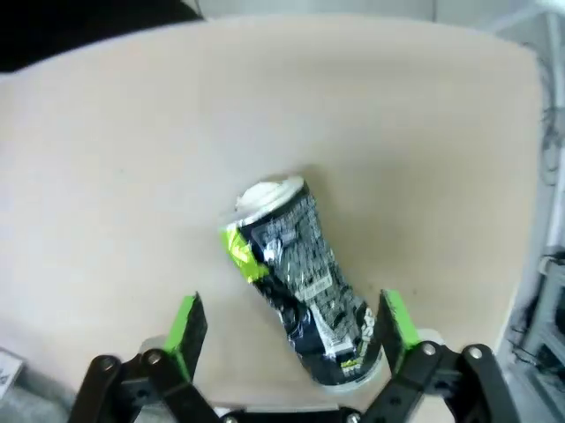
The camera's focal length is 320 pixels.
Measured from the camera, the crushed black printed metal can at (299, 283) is 17.0 cm away.
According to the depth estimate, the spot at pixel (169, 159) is 20.5 cm from the camera.
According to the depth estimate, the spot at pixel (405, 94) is 18.1 cm from the camera.
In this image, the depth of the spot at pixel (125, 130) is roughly 20.3 cm.
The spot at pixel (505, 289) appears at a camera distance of 20.7 cm.
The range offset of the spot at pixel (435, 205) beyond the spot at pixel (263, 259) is 3.4 cm.
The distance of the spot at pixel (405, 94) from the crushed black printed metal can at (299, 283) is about 13.2 cm.
